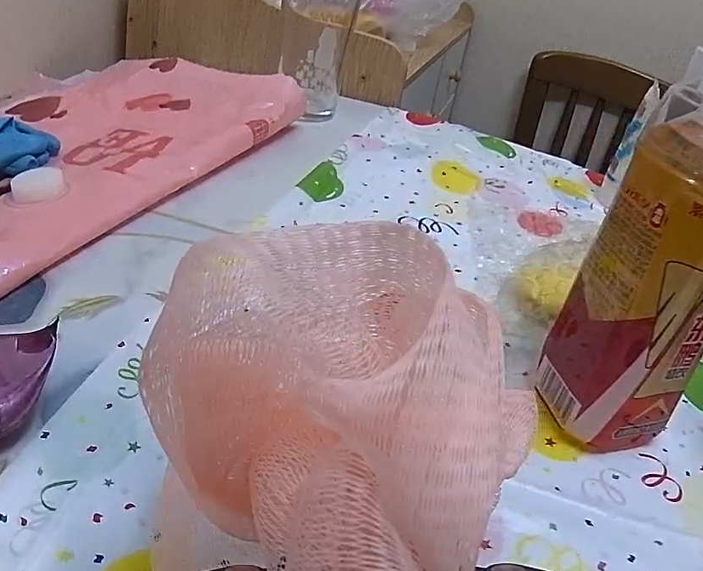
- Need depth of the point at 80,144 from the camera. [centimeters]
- 45.8 cm
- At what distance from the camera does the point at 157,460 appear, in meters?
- 0.241 m
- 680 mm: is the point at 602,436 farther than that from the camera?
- no
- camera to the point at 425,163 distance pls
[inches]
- 20.8 in
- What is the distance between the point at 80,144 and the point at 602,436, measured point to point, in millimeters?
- 416 mm
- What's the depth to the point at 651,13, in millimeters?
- 1030 mm
